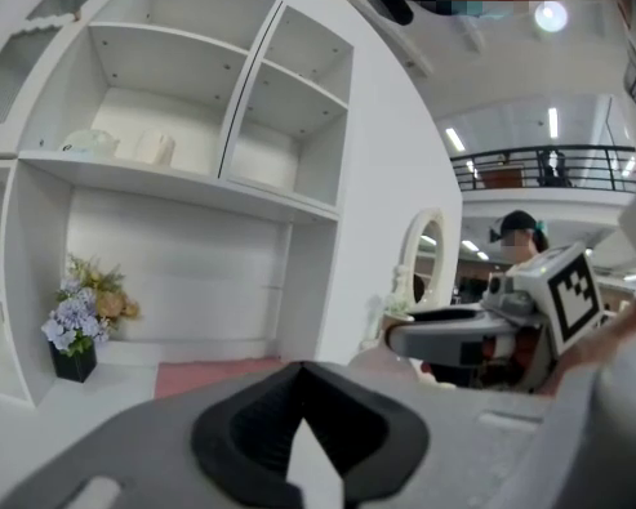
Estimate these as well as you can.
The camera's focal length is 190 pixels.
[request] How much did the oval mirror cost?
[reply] Can't tell from the photo
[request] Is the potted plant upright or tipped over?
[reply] Upright
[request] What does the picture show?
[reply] A wrist or gripper camera view of a white shelving unit with a pot of flowers, with an oval mirror, a person in a dark cap, a black-and-white marker cube and a railed upper level to the right.
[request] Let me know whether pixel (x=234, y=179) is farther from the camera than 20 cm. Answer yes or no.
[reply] Yes
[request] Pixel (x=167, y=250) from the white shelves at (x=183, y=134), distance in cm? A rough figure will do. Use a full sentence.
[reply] The distance separating pixel (x=167, y=250) and the white shelves at (x=183, y=134) is roughly 30 cm.
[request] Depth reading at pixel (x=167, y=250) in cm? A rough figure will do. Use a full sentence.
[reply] The depth of pixel (x=167, y=250) is 39 cm.
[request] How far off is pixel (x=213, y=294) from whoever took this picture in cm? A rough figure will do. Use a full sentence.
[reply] The range from the camera to pixel (x=213, y=294) is 47 cm.
